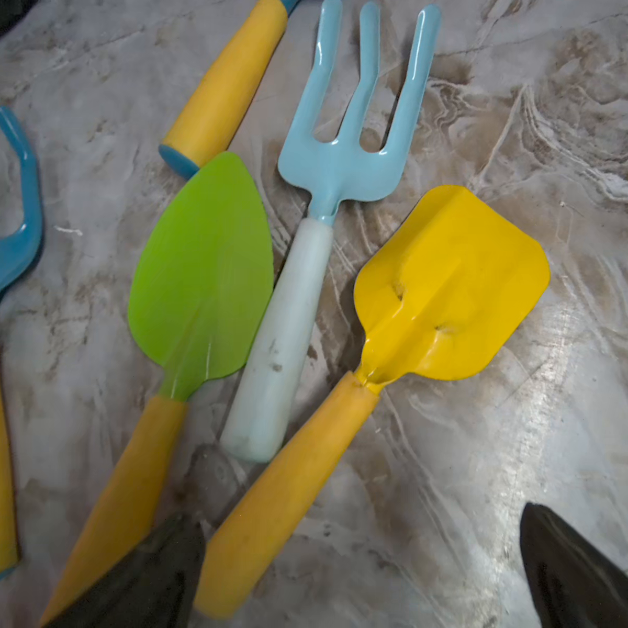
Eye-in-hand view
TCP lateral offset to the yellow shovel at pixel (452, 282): right: 4 cm
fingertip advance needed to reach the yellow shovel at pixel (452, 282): 8 cm
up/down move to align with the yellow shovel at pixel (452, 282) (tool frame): up: 4 cm
